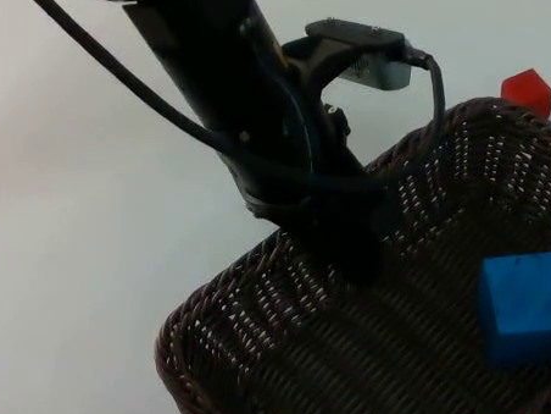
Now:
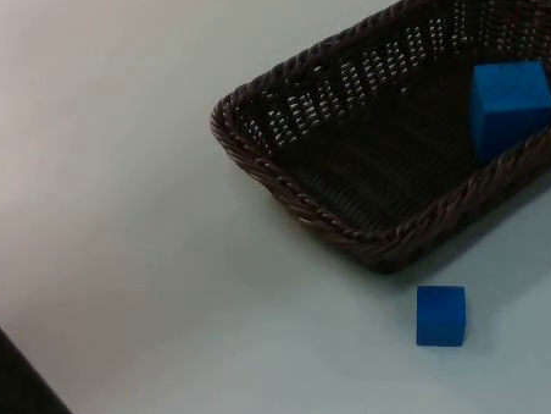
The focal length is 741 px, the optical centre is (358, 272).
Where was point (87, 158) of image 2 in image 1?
[12, 352]
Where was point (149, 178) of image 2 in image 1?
[88, 385]
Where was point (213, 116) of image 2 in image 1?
[159, 347]
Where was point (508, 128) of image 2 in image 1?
[528, 344]
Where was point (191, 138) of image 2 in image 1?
[140, 318]
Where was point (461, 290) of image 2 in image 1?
out of view
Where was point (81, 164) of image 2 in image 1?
[5, 362]
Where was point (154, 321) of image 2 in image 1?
out of view
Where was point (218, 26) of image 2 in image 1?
[170, 137]
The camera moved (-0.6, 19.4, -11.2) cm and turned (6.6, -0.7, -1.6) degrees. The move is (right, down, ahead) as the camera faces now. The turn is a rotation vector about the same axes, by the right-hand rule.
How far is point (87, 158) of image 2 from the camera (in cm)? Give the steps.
Match in image 1: (12, 352)
Lens distortion: small
Without the rotation = (12, 352) rotated by (-6.6, 0.7, 1.6) degrees = (13, 429)
Disparity in y = 429 - 158 = 271 px
Pixels from centre = 429 - 272 = 157 px
Depth = (focal length * move down - pixels from centre * move ahead) / disparity = (741 * 19.4 - 157 * (-11.2)) / 271 = (14375.4 - (-1758.4)) / 271 = 16133.8 / 271 = 59.5 cm
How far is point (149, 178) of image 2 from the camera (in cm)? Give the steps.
Match in image 1: (88, 385)
Lens distortion: small
Without the rotation = (88, 385) rotated by (-6.6, 0.7, 1.6) degrees = (88, 466)
Disparity in y = 466 - 178 = 288 px
Pixels from centre = 466 - 272 = 194 px
Depth = (focal length * move down - pixels from centre * move ahead) / disparity = (741 * 19.4 - 194 * (-11.2)) / 288 = (14375.4 - (-2172.8)) / 288 = 16548.2 / 288 = 57.5 cm
